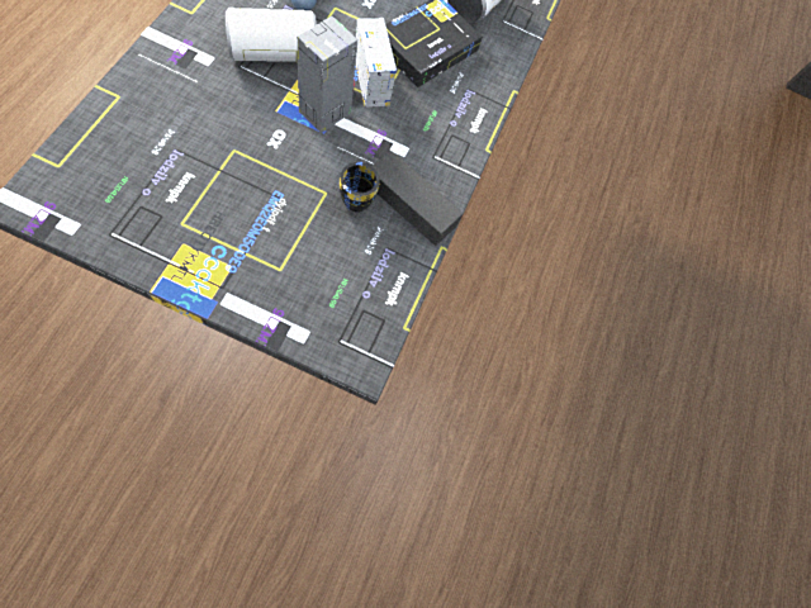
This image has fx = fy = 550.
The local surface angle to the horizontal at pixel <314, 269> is 0 degrees.
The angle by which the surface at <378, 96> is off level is 90 degrees.
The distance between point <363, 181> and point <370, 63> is 0.16 meters.
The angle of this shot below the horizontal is 67 degrees.
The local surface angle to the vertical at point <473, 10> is 0 degrees.
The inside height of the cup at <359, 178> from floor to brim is 0.05 meters.
